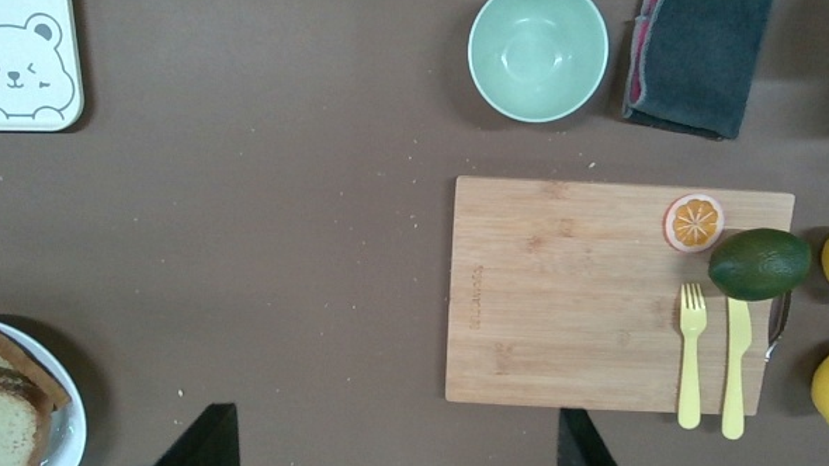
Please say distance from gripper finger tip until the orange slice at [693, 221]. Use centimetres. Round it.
roughly 44 cm
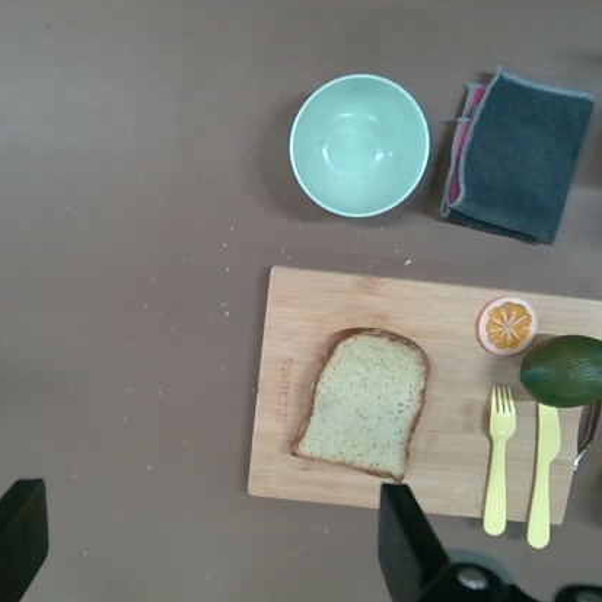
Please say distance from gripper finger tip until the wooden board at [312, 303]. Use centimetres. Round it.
roughly 39 cm
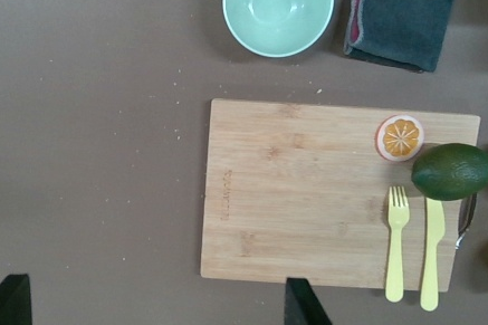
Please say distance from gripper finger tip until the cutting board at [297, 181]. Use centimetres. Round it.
roughly 40 cm
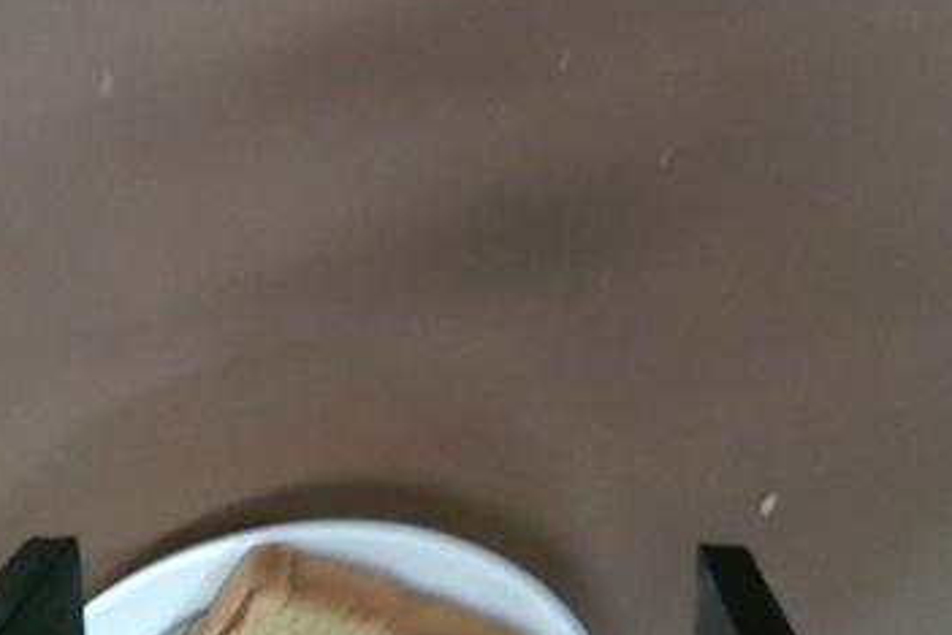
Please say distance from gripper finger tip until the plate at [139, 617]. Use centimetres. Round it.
roughly 20 cm
